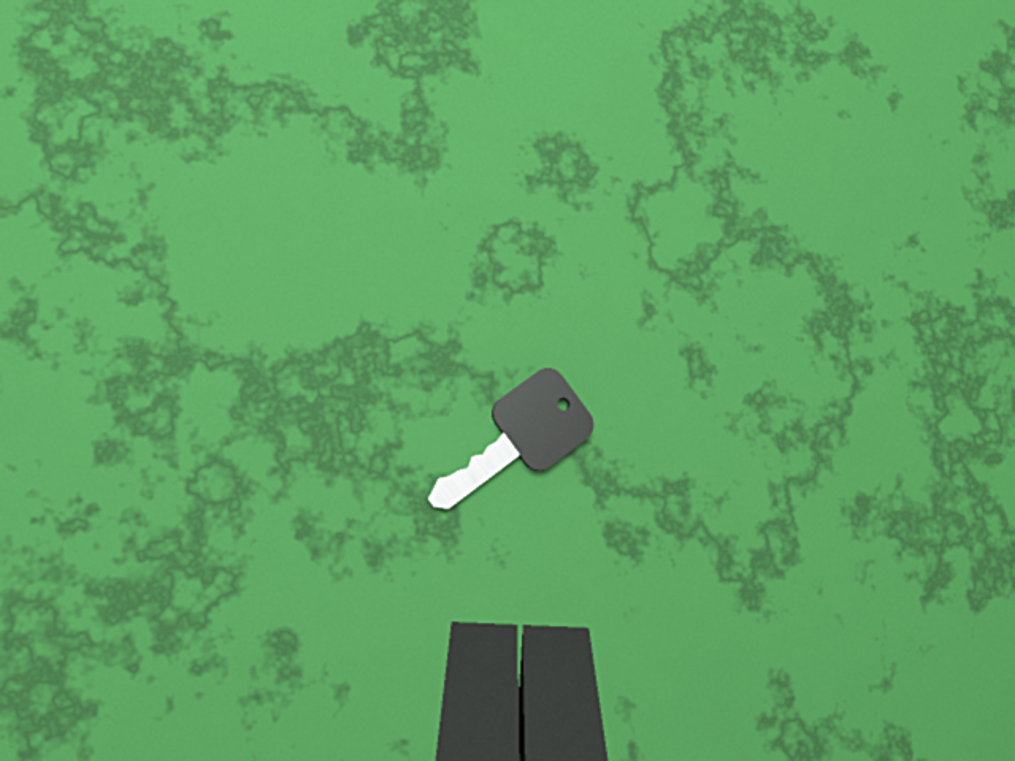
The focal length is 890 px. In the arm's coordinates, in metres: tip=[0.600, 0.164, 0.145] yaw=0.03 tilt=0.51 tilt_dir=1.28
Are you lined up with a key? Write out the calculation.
Key: pixel (524, 433)
Where the gripper would land: (447, 614)
Offset right in the picture: about 0.020 m
Offset up in the picture: about 0.053 m
Picture right, in the arm's axes = (cos(yaw), sin(yaw)) = (cos(0.03), sin(0.03)) = (1.000, 0.030)
Picture up, in the arm's axes = (-sin(yaw), cos(yaw)) = (-0.030, 1.000)
Move = offset right * picture right + offset up * picture up = 0.020 * (1.000, 0.030) + 0.053 * (-0.030, 1.000) = (0.018, 0.054) m
Goal = tip + move = (0.600, 0.164) + (0.018, 0.054) = (0.618, 0.218) m
Distance to move = sqrt(0.018^2 + 0.054^2) = 0.057 m
Lined up (within 0.02 m)? 0.057 >= 0.02, so no
